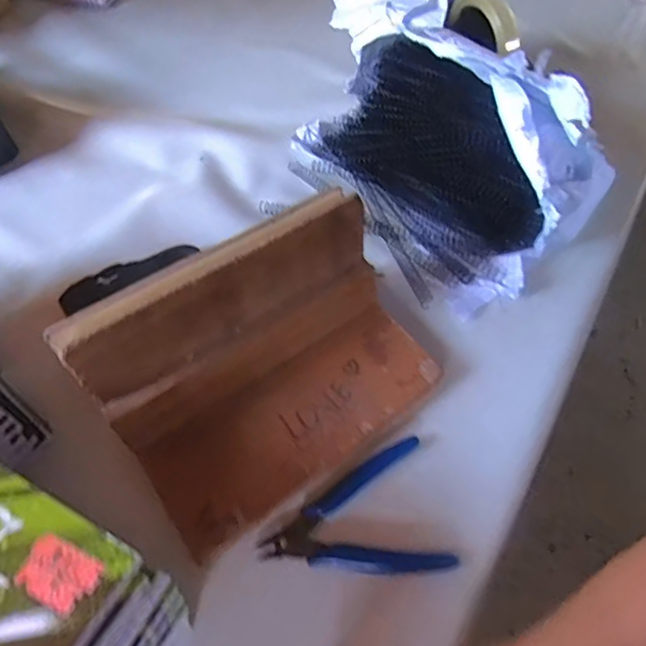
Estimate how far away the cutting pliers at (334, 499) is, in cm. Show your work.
Opposite edges: (262, 557), (458, 557)
Actual size across the view ≈ 13.0 cm
Size in the image = 458 - 262 = 196 px
Focal length ≈ 550 px
Distance = focal length × actual size / size in the image = 550 × 13.0 / 196 = 36.5 cm
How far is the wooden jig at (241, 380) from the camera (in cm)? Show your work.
Opposite edges: (82, 388), (360, 201)
Actual size across the view ≈ 22.4 cm
Size in the image = √((360 - 82)² + (388 - 201)²) = 335 px
Distance = focal length × actual size / size in the image = 550 × 22.4 / 335 = 36.8 cm
